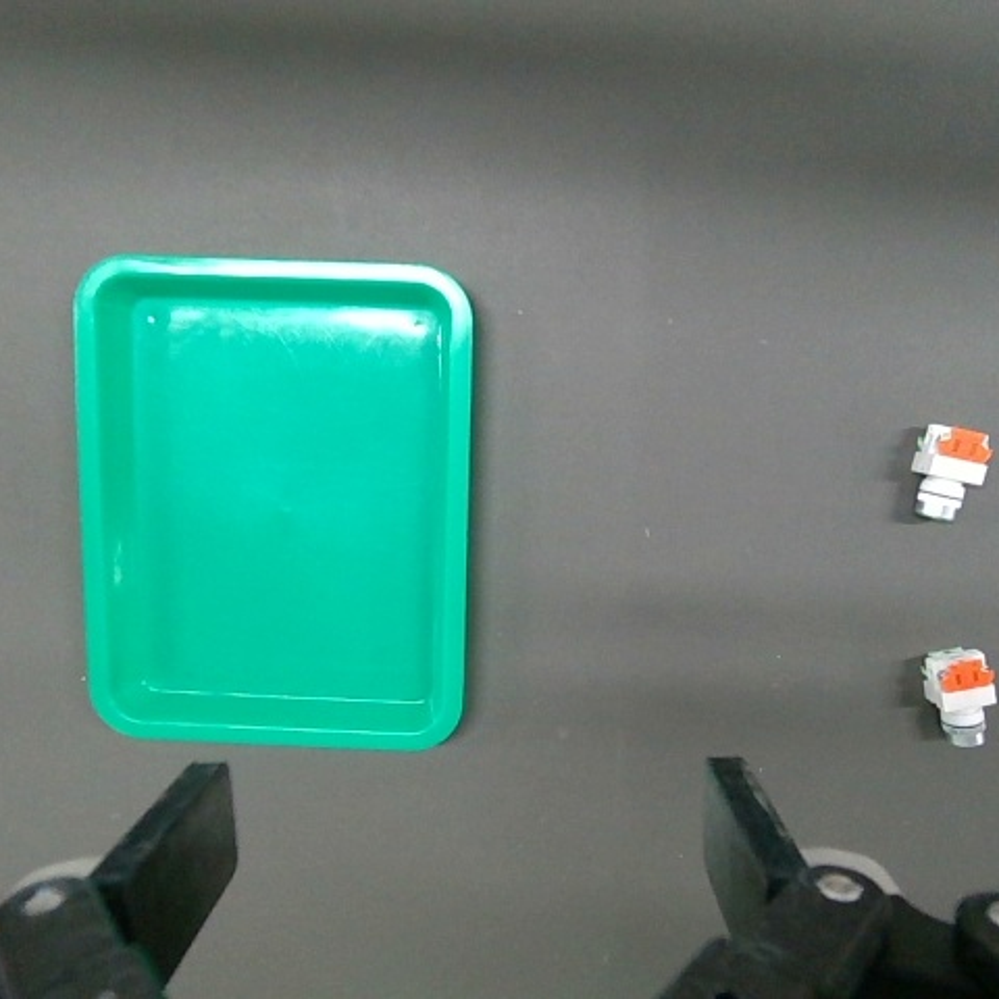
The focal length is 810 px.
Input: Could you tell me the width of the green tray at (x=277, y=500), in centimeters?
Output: My estimate is 26.6 cm.
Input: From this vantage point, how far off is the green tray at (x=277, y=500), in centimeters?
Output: The camera is 57.0 cm from the green tray at (x=277, y=500).
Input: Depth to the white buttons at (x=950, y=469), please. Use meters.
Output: Its depth is about 0.534 m.
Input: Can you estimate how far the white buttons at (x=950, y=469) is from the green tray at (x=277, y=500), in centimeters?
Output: Around 46.0 cm, point to point.
